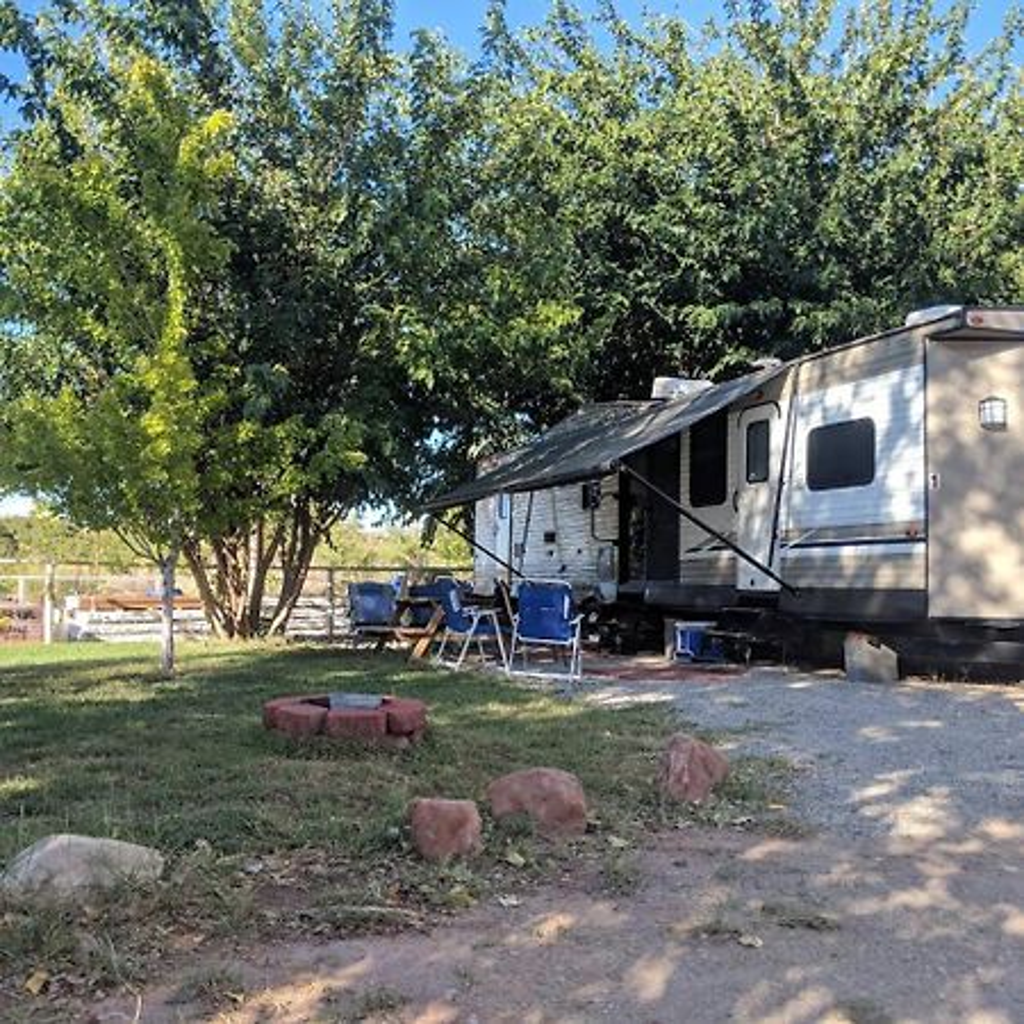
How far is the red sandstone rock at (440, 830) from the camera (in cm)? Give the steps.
Edges: (408, 830), (482, 830)
True size ≈ 27.9 cm
Size in the image = 482 − 408 = 74 px
Focal length ≈ 1180 px
Distance from the camera = focal length × true size ÷ size in the image = 1180 × 27.9 ÷ 74 = 444.9 cm
